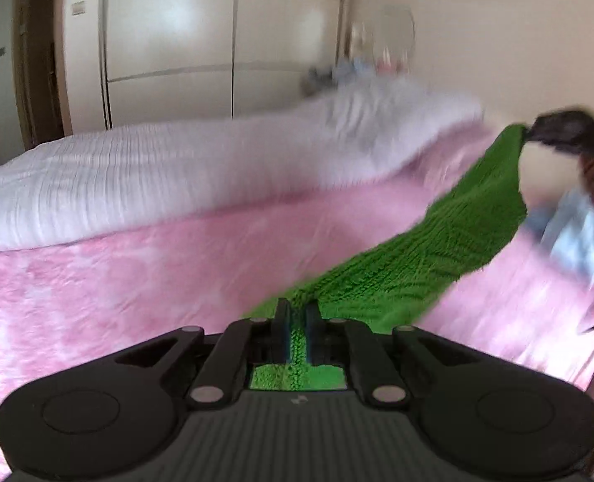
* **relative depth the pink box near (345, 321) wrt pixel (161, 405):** pink box not found
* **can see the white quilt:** yes
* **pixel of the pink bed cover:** (138, 273)
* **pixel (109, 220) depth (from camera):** 65 cm
